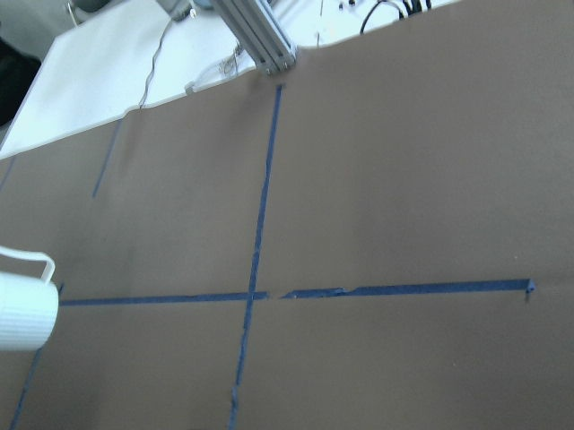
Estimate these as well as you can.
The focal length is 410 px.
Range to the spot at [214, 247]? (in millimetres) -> About 580 millimetres.
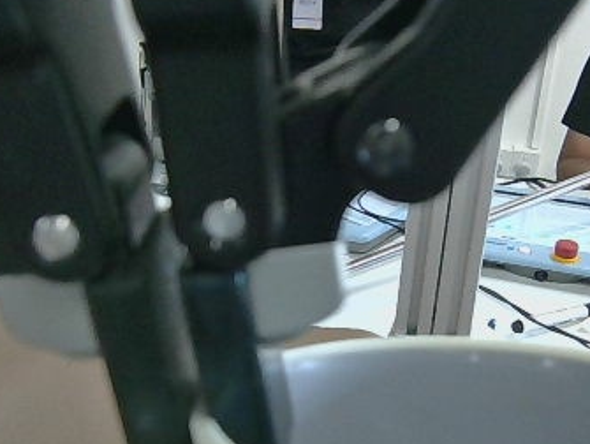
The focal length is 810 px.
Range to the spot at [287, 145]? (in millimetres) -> About 100 millimetres.
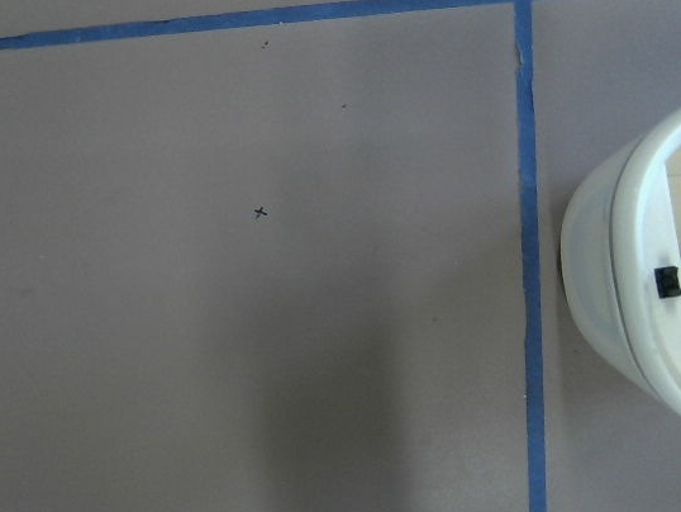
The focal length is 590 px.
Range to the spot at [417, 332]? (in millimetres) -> About 364 millimetres.
